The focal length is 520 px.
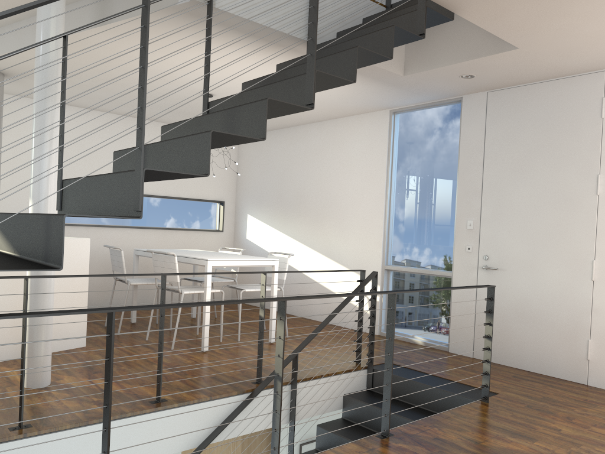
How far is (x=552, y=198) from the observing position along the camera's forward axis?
3867 mm

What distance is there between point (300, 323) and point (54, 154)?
3.22 m

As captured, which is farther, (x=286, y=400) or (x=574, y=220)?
(x=574, y=220)

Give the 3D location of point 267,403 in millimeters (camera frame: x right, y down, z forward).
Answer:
(-221, 1021, 3287)

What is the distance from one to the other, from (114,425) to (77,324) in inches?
62.7

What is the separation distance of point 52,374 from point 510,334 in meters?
3.30

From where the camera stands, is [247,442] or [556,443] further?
[247,442]

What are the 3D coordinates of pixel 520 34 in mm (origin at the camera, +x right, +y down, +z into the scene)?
(1285, -1216, 3091)

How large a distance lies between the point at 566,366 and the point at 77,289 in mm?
3661

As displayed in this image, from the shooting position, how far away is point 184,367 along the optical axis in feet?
11.8

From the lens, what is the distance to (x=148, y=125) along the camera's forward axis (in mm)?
6191

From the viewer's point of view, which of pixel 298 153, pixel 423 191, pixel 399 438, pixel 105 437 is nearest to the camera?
pixel 105 437

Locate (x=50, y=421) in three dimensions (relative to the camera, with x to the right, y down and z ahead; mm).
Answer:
(-1224, 876, 2543)

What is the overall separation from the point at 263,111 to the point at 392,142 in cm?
321

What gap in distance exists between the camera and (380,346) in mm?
4616

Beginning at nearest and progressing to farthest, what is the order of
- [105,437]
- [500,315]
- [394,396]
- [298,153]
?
[105,437] < [394,396] < [500,315] < [298,153]

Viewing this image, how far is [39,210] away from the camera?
3001 millimetres

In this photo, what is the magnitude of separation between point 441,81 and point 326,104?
1245 mm

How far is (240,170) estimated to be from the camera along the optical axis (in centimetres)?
696

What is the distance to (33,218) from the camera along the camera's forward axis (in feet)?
6.01

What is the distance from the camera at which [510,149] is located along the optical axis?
4.13 metres

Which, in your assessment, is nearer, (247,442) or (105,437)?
(105,437)

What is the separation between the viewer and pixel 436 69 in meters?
3.81
